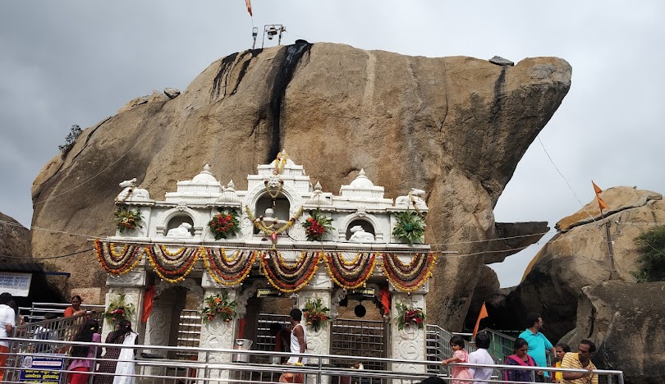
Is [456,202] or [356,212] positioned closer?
[356,212]

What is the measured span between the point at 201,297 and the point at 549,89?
2112 centimetres

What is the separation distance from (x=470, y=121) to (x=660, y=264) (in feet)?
35.8

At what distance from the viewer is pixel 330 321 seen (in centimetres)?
1461

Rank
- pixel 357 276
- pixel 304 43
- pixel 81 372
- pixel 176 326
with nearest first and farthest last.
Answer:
pixel 81 372 → pixel 357 276 → pixel 176 326 → pixel 304 43

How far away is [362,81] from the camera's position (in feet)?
97.0

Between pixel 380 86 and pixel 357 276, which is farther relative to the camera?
pixel 380 86

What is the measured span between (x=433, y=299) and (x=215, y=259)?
12.8 meters

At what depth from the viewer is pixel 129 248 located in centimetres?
1484

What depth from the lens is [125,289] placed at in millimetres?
14867

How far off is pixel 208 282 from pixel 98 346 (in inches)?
209

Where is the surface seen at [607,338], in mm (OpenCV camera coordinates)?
(8215, 4384, 16656)

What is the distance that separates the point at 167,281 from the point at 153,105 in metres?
20.6

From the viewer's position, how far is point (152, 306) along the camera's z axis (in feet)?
53.0

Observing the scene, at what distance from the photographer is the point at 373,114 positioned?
2850 centimetres

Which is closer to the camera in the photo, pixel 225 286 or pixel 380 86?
pixel 225 286

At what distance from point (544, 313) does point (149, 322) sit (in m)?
20.8

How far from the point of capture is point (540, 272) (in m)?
29.0

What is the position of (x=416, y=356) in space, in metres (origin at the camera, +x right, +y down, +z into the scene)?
(2.16, 4.22, 14.27)

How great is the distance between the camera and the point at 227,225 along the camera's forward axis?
15.1 metres

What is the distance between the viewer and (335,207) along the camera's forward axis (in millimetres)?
15414

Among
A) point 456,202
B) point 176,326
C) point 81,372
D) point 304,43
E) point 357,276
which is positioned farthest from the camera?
point 304,43

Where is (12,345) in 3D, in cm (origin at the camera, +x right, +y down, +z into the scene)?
(-577, 276, 1005)
